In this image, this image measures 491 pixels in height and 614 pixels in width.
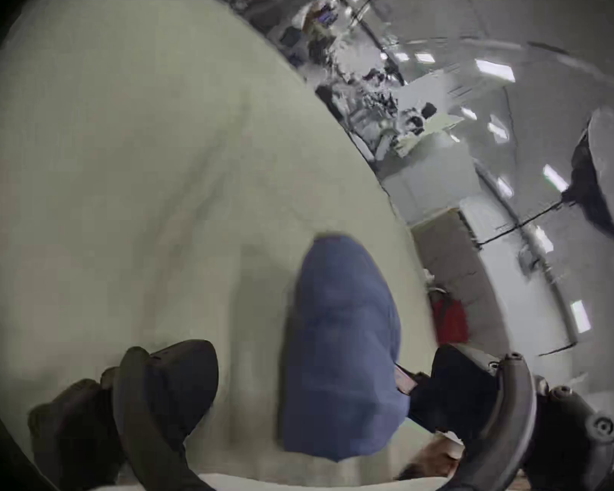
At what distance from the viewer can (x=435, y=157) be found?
2.673 metres

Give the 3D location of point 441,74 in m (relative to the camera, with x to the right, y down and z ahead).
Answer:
(3.304, -4.426, 3.627)

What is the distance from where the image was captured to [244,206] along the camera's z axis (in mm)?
171

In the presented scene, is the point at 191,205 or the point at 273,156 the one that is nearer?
the point at 191,205

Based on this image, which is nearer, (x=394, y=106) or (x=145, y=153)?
(x=145, y=153)

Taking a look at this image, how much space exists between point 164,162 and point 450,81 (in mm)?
6663

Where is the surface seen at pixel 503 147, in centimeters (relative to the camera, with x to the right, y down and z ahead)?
(672.8, -348.2, 487.9)

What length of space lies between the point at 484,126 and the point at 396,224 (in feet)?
25.575

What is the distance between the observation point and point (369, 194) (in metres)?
0.629

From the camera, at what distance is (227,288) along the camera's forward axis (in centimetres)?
12.6

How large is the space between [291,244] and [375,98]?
11.990 ft

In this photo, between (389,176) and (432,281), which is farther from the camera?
(389,176)

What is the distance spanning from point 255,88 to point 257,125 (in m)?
0.120

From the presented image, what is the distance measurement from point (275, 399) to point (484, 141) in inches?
345.54

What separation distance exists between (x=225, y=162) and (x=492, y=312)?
46.26 inches

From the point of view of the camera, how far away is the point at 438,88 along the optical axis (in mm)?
3911

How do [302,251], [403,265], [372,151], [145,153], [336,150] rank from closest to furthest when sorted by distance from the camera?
1. [145,153]
2. [302,251]
3. [336,150]
4. [403,265]
5. [372,151]

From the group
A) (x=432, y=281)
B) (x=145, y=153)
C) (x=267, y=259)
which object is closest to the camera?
(x=145, y=153)

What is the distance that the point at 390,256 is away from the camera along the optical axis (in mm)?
527

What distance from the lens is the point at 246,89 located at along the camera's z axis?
10.53 inches

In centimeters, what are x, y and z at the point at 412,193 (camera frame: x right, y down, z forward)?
(169.3, -84.8, 316.2)

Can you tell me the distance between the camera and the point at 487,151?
5.382m

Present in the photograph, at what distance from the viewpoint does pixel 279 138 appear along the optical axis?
0.917 ft
